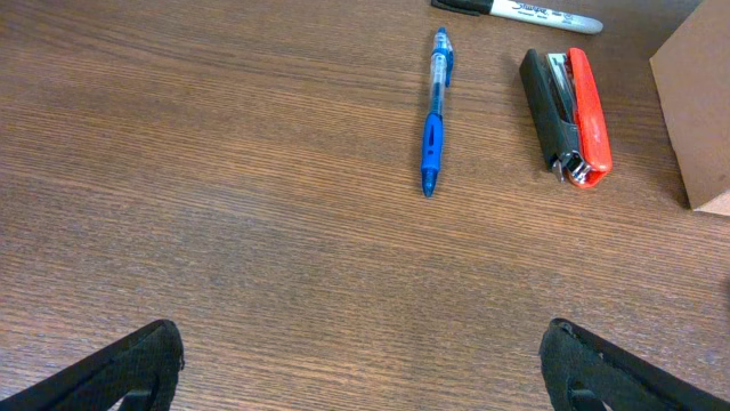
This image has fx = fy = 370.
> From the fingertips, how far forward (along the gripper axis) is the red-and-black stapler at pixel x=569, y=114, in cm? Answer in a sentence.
Ignoring sideways offset, the red-and-black stapler at pixel x=569, y=114 is ahead of the fingertips along the approach axis by 15.8 cm.
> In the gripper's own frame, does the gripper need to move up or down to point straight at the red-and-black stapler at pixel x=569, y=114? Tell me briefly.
Move the gripper up.
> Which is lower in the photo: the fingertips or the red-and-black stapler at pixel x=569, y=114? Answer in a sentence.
The fingertips are lower in the photo.
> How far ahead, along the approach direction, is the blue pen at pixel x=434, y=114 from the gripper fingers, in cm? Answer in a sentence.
The approach-axis offset between the TCP and the blue pen at pixel x=434, y=114 is 16.3 cm.
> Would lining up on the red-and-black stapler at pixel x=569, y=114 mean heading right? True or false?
true
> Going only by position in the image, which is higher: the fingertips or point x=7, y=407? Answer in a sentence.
In the image, the fingertips appear higher than point x=7, y=407.
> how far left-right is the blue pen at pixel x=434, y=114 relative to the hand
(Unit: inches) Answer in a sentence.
Lining my fingers up with the blue pen at pixel x=434, y=114 takes a sideways move of 1.7 in right.
